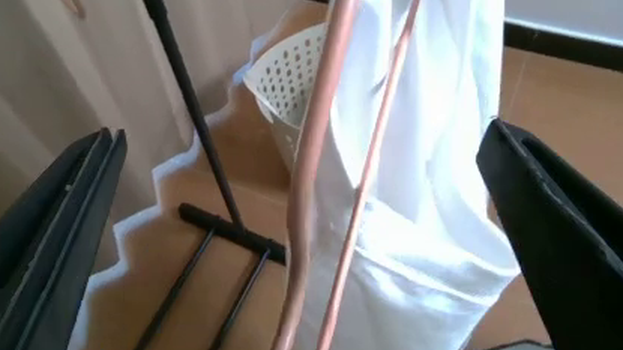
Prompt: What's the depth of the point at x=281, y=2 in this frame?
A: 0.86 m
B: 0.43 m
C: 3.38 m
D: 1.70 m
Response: D

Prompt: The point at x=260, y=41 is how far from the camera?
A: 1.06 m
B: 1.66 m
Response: B

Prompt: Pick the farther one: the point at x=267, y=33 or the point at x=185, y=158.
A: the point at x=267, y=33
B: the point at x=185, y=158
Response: A

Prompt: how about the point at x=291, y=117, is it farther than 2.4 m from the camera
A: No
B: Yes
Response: A

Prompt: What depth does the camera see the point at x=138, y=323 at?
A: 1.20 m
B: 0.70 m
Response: A

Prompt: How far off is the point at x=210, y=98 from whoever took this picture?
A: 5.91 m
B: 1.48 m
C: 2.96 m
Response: B

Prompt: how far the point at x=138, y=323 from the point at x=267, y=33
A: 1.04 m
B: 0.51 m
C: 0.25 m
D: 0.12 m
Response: A

